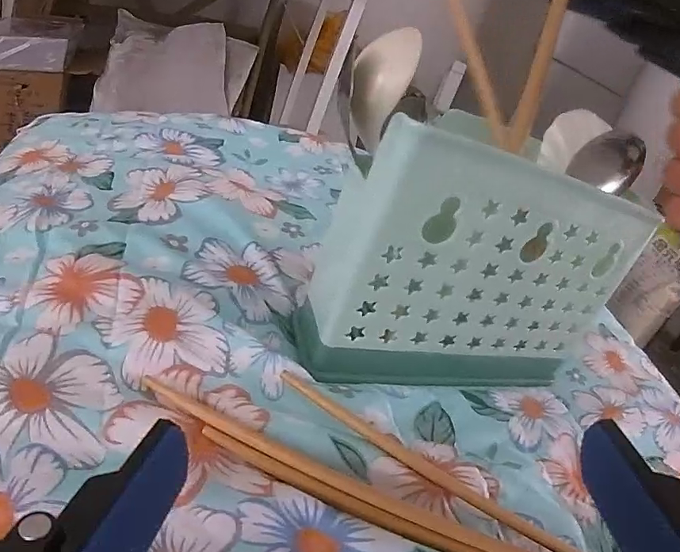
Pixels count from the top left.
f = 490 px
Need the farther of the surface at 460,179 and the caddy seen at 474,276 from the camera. the caddy seen at 474,276
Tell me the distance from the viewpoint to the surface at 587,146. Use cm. 25.6 centimeters
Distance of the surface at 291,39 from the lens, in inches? 68.1 inches
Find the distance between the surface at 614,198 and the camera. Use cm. 22.2 centimeters
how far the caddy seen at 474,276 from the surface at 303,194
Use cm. 19.3 centimeters
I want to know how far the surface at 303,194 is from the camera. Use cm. 38.8 centimeters
